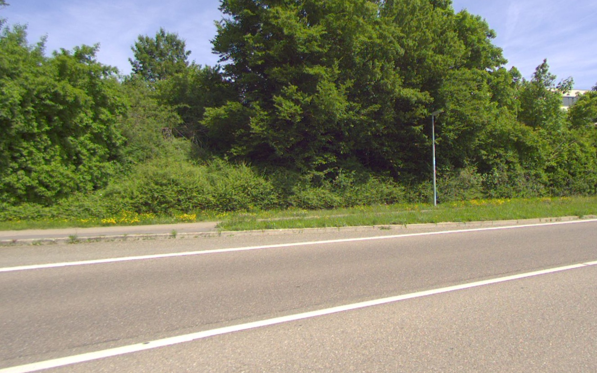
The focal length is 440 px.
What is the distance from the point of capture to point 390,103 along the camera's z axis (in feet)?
69.7

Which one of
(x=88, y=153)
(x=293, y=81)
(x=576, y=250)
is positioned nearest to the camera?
(x=576, y=250)

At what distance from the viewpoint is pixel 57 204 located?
41.7ft

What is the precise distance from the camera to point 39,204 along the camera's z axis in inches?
492

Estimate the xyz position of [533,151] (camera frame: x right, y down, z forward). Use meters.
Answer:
(13.90, -1.98, 26.24)

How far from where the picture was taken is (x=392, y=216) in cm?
1218

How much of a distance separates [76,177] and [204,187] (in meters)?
3.95

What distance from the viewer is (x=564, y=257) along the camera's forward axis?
24.8 ft

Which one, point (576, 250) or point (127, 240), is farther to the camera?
point (127, 240)

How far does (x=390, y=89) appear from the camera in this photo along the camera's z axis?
1868 centimetres

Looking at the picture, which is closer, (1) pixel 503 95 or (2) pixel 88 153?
(2) pixel 88 153

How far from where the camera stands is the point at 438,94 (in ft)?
67.0

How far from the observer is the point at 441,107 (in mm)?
20462

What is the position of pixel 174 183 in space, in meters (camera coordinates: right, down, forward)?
(-4.05, -0.09, 14.54)

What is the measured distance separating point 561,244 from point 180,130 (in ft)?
49.0

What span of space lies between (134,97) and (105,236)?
32.3 feet

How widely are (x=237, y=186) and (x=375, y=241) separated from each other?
819cm

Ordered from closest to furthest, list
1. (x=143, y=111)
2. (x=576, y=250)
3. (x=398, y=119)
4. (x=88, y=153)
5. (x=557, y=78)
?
(x=576, y=250), (x=88, y=153), (x=143, y=111), (x=398, y=119), (x=557, y=78)

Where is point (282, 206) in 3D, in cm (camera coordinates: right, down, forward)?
(-60, 72, 1703)

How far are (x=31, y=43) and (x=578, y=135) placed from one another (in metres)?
29.8

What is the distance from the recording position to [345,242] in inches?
345

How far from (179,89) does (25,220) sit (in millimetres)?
10175

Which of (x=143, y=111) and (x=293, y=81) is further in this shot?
(x=293, y=81)
